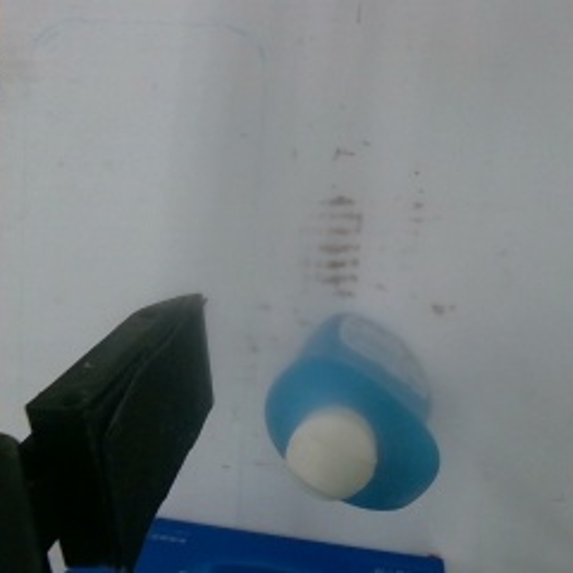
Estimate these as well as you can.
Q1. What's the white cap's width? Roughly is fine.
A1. about 33 millimeters

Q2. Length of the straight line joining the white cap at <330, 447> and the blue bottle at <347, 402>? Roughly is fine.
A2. about 22 millimeters

